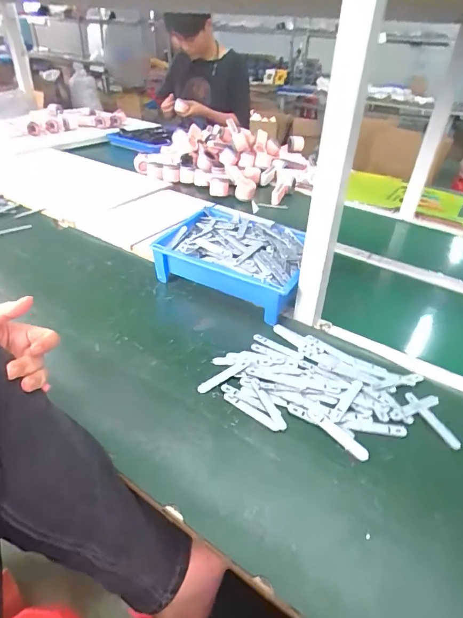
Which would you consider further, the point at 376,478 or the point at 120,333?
the point at 120,333

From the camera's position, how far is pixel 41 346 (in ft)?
1.454

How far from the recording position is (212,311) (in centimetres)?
76.2

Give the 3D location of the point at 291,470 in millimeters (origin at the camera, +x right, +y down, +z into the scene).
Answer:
(75, 202, 486)

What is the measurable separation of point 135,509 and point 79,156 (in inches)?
58.61

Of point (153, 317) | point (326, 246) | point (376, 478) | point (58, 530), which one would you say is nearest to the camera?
point (58, 530)

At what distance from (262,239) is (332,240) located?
17.7 centimetres

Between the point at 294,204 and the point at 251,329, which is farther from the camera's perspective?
the point at 294,204

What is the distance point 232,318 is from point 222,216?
0.275 m

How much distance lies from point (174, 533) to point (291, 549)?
144mm

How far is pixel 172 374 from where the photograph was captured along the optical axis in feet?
2.021

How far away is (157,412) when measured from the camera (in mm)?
551

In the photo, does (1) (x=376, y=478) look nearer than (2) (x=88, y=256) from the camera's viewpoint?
Yes

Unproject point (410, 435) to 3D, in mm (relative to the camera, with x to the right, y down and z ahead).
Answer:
(246, 174, 534)

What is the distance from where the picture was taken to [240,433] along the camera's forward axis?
1.733 feet

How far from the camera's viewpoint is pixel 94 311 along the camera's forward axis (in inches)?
29.83

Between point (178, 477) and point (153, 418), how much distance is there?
94mm

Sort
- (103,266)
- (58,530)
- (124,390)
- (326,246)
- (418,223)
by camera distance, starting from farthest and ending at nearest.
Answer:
(418,223), (103,266), (326,246), (124,390), (58,530)

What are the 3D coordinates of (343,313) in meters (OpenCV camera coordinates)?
(0.250, 0.010, 0.868)

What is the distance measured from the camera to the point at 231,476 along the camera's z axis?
0.476 m

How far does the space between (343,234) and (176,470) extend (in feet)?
3.208

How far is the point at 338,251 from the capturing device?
3.005 feet

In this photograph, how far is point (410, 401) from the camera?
0.580 metres
